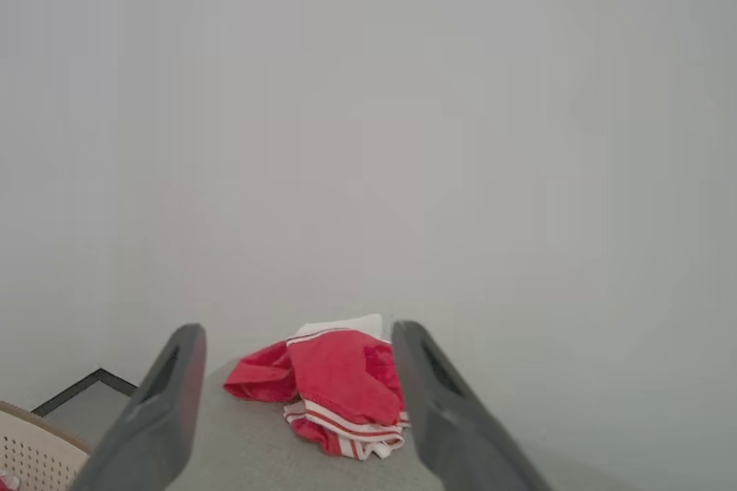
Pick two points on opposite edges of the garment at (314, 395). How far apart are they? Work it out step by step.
True size ≈ 11.3 cm
Opposite edges: (304, 325), (322, 448)
Size in the image = √((322 − 304)² + (448 − 325)²) = 124 px
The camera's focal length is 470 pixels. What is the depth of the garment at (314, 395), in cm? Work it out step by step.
Depth = focal length × true size ÷ size in the image = 470 × 11.3 ÷ 124 = 42.8 cm
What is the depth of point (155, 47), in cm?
65.6
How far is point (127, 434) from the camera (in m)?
0.073
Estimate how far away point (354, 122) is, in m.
0.585
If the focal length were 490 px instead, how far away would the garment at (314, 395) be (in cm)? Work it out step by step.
Depth = focal length × true size ÷ size in the image = 490 × 11.3 ÷ 124 = 44.7 cm
